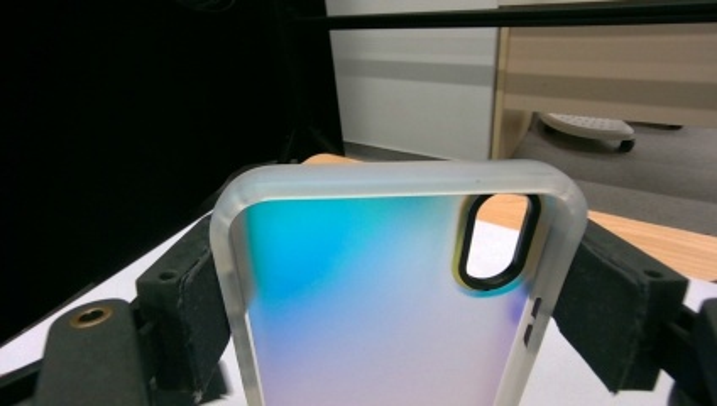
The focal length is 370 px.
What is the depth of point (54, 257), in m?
1.006
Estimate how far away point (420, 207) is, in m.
0.073
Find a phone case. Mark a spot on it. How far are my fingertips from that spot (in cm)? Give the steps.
Where the fingertips would meet: pixel (386, 230), depth ≈ 11.2 cm
Phone case: pixel (369, 327), depth ≈ 8.6 cm
Ahead = object depth − fingertip depth = 8.6 − 11.2 = -2.6 cm
Right of the fingertips ≈ -0.6 cm
Down from the fingertips ≈ 2.1 cm
Distance = √(ahead² + right² + down²) = √((-2.6)² + (-0.6)² + 2.1²) = 3.4 cm
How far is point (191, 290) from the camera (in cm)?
6.5
